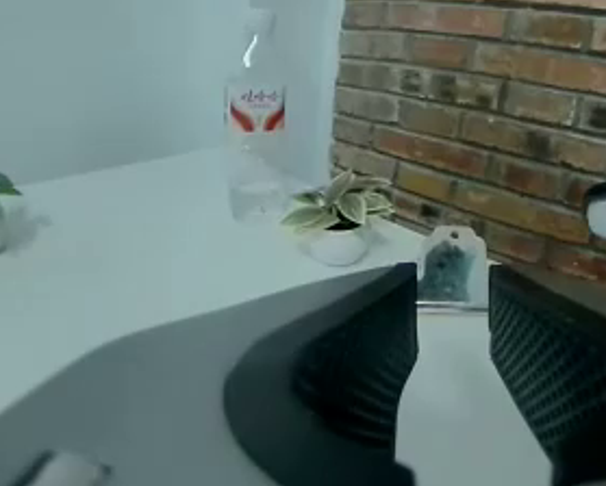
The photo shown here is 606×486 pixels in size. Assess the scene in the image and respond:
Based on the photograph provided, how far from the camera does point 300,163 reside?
680 mm

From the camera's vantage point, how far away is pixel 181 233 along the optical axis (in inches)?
15.08

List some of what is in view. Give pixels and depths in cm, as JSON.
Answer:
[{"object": "plastic bottle", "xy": [257, 135], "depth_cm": 33.5}, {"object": "clip", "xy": [452, 265], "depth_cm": 27.3}]

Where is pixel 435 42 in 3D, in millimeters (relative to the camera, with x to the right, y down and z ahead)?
(192, -314, 427)

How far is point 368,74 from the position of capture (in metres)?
0.552

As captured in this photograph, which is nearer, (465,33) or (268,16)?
(268,16)

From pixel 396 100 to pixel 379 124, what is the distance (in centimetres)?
6.2

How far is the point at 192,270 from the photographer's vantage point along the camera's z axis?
33.3cm

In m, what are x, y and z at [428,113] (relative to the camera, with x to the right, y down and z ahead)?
(0.199, -0.208, 0.490)

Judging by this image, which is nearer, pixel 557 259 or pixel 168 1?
pixel 557 259

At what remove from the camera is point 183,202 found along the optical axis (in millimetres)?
438

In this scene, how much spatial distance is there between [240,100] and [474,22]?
362mm

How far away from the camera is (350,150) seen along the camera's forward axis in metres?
0.655

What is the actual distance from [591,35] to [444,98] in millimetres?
256

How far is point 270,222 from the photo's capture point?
39.7cm

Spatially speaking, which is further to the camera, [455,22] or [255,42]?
[455,22]

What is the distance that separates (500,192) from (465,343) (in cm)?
32.4

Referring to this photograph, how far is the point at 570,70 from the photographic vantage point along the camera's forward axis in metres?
0.293
